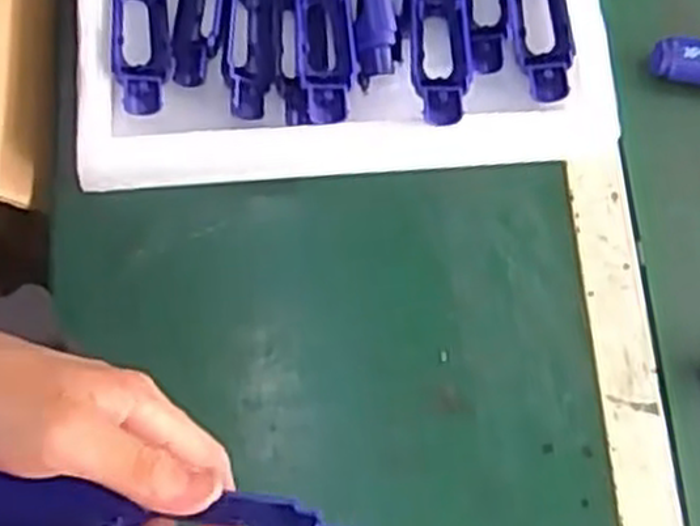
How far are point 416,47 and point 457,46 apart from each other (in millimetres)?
29

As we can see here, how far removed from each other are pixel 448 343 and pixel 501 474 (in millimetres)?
85

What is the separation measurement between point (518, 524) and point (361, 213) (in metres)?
0.216

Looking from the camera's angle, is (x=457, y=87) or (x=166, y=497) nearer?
(x=166, y=497)

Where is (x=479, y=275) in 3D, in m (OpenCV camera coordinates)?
(0.085, 0.007, 0.665)

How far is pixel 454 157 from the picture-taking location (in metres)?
0.671

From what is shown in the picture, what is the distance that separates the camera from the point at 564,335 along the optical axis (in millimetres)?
659

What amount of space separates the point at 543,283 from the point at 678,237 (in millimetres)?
106

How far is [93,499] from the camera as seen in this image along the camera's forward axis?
39.3 centimetres

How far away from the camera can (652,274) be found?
68.7 centimetres

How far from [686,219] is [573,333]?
0.120 metres

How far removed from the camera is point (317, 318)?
25.57 inches

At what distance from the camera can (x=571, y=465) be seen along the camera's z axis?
64.1 cm

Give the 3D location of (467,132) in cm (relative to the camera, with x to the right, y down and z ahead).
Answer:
(7.8, -8.7, 65.7)

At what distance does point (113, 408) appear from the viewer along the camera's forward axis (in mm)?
367

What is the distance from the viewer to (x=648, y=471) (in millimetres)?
646

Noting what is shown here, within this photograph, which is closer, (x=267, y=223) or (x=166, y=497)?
(x=166, y=497)

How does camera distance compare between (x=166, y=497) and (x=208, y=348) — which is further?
(x=208, y=348)

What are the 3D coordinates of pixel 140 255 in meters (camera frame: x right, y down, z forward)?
(-0.139, -0.005, 0.653)

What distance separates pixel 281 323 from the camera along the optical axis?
0.646 meters

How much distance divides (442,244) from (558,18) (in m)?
0.183
